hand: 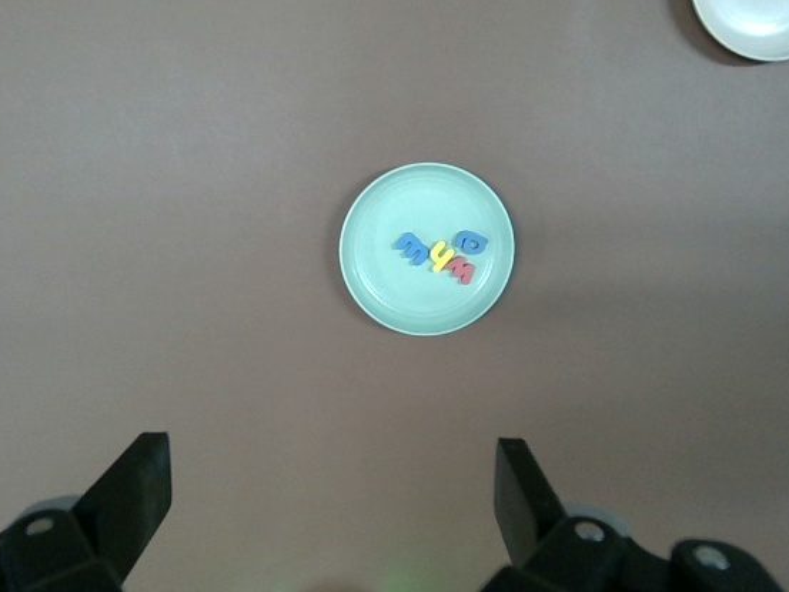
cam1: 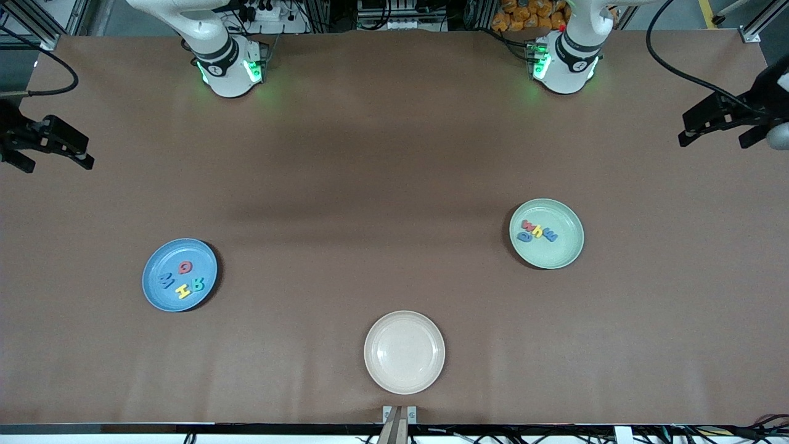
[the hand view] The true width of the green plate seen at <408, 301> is 0.201m.
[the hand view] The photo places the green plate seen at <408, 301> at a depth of 0.662m.
